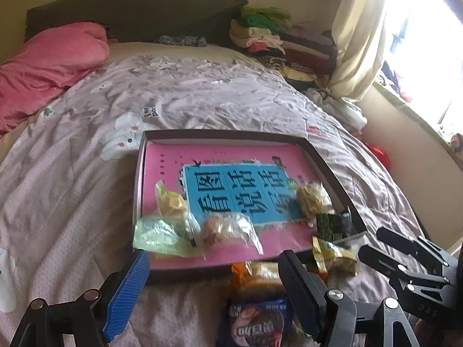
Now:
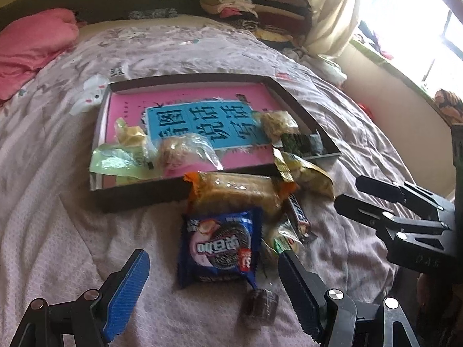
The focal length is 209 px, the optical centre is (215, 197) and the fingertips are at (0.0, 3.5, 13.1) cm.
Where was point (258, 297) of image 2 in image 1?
out of view
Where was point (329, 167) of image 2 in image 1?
[354, 243]
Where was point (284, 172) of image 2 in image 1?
[319, 262]
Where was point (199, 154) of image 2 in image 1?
[244, 239]
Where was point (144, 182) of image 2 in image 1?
[189, 267]
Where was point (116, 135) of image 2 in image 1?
[158, 203]
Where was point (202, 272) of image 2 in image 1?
out of view
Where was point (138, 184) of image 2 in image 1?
[184, 269]
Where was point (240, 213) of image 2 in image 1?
[277, 301]
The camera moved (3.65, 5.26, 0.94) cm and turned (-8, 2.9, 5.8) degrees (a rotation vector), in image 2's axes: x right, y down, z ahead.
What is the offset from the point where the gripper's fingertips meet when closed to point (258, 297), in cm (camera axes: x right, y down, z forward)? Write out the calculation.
Match in image 1: out of view, so can't triangulate
Depth ~ 15.5 cm
Right of the camera ~ 3.5 cm
Down from the camera ~ 8.3 cm
Offset = (right, down, depth) - fingertips = (3.5, 8.3, 15.5) - (0.0, 3.5, 13.1) = (3.5, 4.8, 2.4) cm
Would the fingertips close on that exact spot? no
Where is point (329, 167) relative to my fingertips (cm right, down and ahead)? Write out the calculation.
Match in image 1: (354, 243)
Lens distortion: too large to triangulate
Depth ~ 25.8 cm
Right of the camera ~ 15.8 cm
Down from the camera ~ -4.2 cm
Offset = (right, down, depth) - fingertips = (15.8, -4.2, 25.8) - (0.0, 3.5, 13.1) = (15.8, -7.7, 12.7) cm
Would the fingertips close on that exact spot? no
